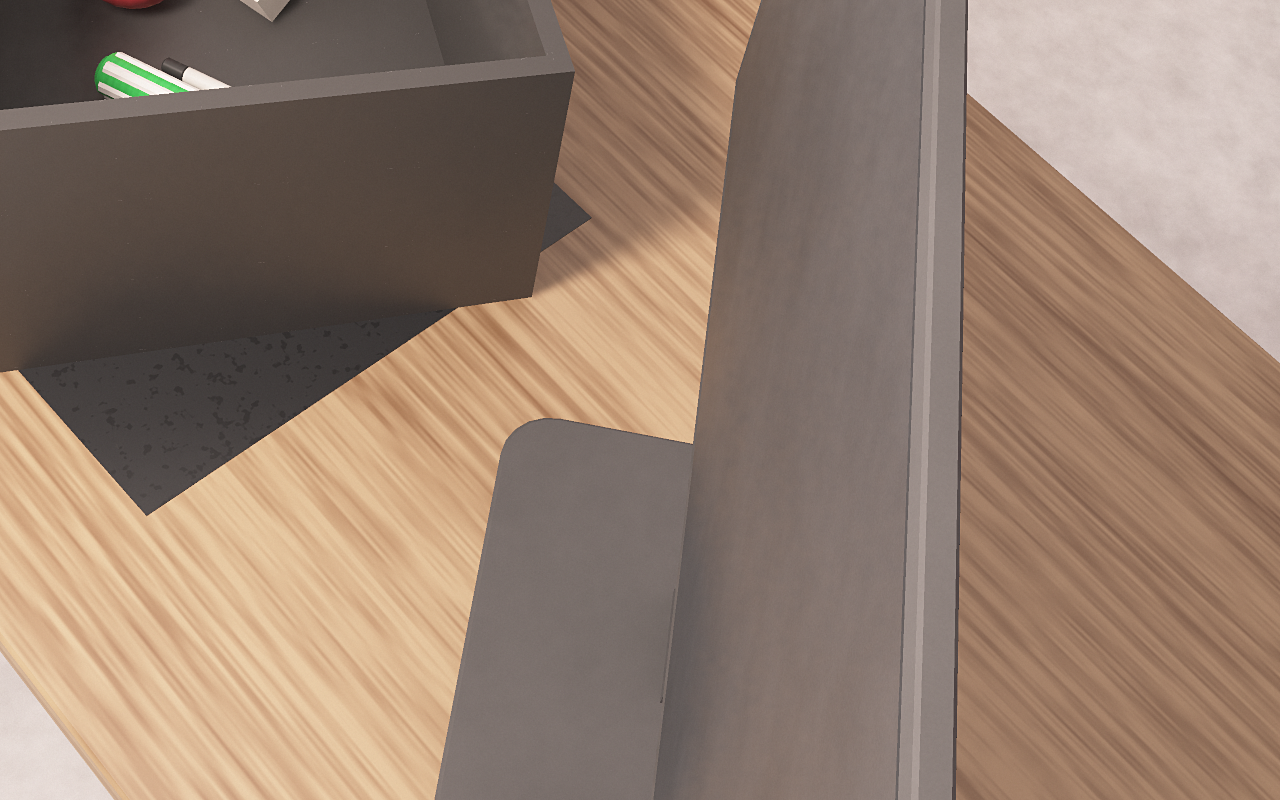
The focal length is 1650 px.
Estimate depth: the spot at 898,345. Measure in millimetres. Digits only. 360
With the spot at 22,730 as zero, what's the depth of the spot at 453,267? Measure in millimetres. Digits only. -644
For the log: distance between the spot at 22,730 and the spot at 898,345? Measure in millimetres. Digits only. 1283
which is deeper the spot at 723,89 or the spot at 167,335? spot at 723,89
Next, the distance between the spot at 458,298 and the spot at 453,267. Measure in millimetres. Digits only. 28
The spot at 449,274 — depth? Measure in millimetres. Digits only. 814
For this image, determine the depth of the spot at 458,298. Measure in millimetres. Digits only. 835
